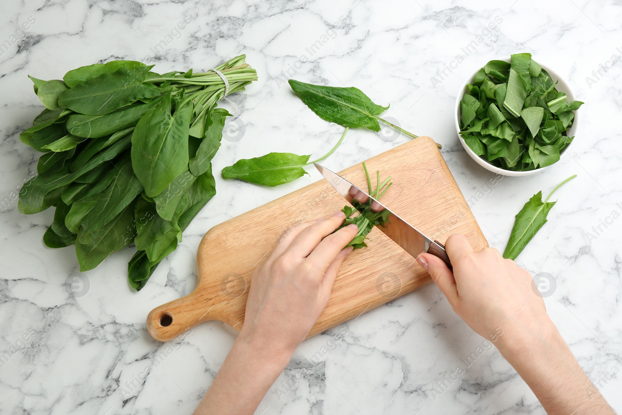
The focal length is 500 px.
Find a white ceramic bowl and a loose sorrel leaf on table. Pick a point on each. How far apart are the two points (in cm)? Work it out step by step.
White ceramic bowl: at (485, 162), depth ≈ 57.5 cm
Loose sorrel leaf on table: at (343, 106), depth ≈ 62.2 cm
Difference in the image plane ≈ 17.7 cm
Depth difference = 62.2 − 57.5 = 4.7 cm
Total distance = √(difference in the image plane² + depth difference²) = √(17.7² + 4.7²) = 18.3 cm
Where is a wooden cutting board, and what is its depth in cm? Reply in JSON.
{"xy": [356, 274], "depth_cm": 57.2}
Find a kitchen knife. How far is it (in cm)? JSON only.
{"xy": [394, 223], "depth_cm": 53.9}
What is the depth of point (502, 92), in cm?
55.7
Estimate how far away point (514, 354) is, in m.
0.520
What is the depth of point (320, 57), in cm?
64.6
